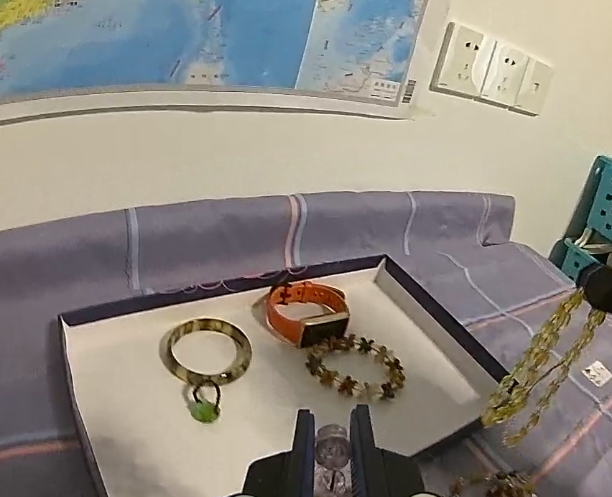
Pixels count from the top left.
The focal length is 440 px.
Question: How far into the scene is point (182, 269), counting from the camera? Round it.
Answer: 0.41 metres

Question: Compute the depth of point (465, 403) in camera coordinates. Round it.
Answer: 0.32 metres

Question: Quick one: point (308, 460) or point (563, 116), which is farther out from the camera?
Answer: point (563, 116)

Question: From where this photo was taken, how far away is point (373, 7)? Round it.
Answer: 0.39 metres

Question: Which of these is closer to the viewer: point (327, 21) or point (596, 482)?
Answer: point (596, 482)

